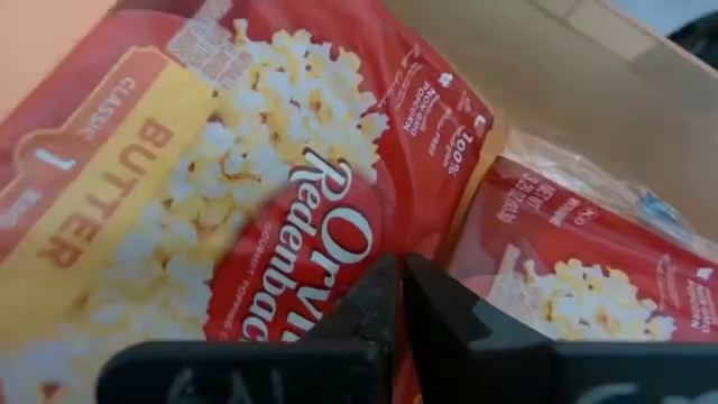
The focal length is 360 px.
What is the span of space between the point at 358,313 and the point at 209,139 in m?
0.054

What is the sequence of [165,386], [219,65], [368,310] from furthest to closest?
[219,65] → [368,310] → [165,386]

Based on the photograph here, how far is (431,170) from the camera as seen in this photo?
0.106 metres

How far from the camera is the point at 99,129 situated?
8.0 centimetres

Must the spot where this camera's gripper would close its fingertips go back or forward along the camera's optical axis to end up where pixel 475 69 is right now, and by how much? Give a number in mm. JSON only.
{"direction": "forward", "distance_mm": 19}

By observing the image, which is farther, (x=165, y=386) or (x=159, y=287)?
(x=159, y=287)

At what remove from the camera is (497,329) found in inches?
2.41

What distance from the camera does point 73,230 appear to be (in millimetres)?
77

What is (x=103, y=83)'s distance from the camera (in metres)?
0.081

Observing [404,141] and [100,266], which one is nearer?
[100,266]

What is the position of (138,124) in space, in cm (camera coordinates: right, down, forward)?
(-5.0, -1.8, 8.3)

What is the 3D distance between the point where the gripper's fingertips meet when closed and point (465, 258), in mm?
21

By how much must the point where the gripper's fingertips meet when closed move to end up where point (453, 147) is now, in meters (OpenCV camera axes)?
(0.018, -0.036, 0.002)

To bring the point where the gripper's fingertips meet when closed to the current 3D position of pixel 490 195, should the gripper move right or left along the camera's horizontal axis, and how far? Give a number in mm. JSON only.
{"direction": "right", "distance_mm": 31}

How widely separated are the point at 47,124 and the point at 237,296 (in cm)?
5.5

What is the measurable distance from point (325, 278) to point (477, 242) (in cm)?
4.9

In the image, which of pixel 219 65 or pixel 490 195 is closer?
pixel 219 65

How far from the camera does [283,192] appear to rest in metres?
0.091

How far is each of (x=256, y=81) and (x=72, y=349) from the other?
7.2 centimetres

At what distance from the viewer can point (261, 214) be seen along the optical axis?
0.292 ft

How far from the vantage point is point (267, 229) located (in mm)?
89

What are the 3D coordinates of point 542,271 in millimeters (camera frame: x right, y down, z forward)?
(56, 21, 111)

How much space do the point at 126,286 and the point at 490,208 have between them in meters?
0.100

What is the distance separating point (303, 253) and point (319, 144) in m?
0.028

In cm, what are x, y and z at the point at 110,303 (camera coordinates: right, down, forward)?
(-5.5, 2.2, 7.9)

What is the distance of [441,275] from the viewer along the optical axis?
8.6 cm

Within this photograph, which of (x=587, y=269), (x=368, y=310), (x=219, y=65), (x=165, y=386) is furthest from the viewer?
(x=587, y=269)
